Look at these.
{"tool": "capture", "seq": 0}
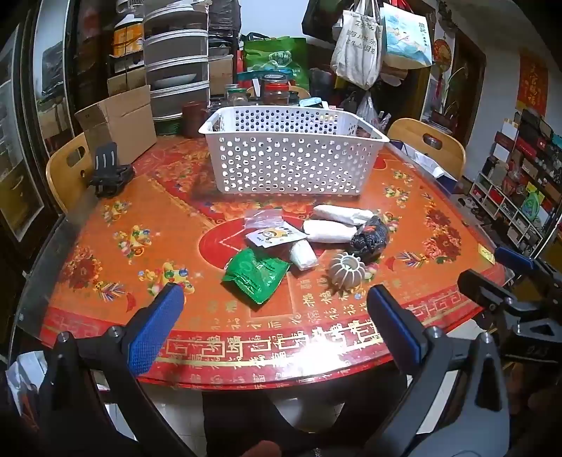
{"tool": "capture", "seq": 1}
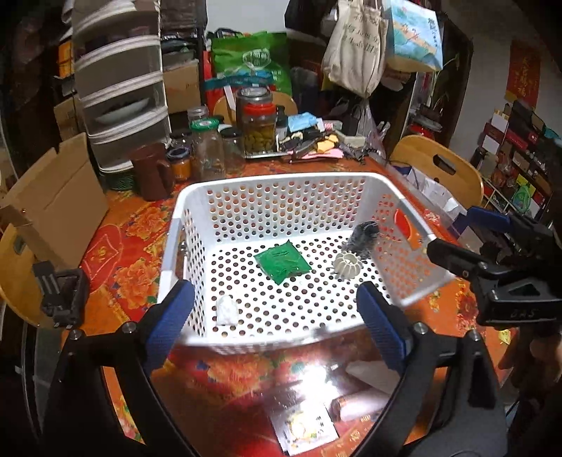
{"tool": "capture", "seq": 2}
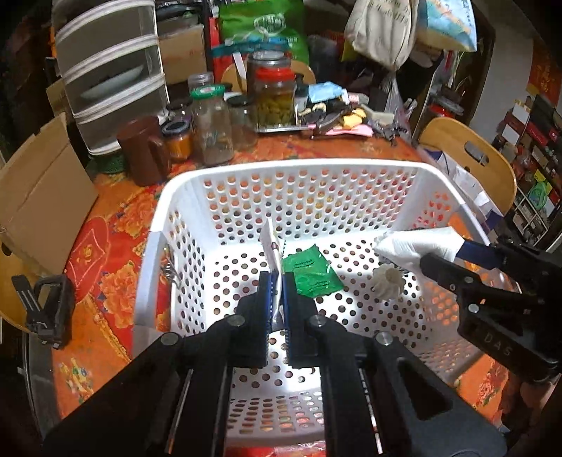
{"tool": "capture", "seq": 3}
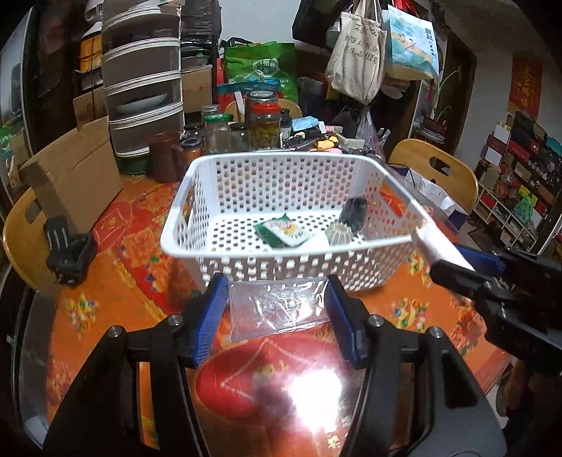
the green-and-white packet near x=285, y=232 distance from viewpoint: 32.3 cm
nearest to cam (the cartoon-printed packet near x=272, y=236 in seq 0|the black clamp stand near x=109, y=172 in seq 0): The cartoon-printed packet
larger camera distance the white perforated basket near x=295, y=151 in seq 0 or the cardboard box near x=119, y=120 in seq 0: The cardboard box
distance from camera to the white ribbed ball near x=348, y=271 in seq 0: 22.1 cm
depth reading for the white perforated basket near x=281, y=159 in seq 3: 34.0 cm
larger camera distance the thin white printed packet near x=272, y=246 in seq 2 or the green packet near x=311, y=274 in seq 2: The green packet
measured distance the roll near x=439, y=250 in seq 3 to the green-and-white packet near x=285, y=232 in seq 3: 22.6 cm
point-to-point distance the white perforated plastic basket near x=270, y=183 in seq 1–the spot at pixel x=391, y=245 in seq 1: 20.1 cm
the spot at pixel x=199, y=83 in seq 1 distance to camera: 73.9 cm
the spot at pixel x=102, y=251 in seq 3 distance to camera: 30.3 cm
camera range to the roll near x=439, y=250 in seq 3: 12.2 cm
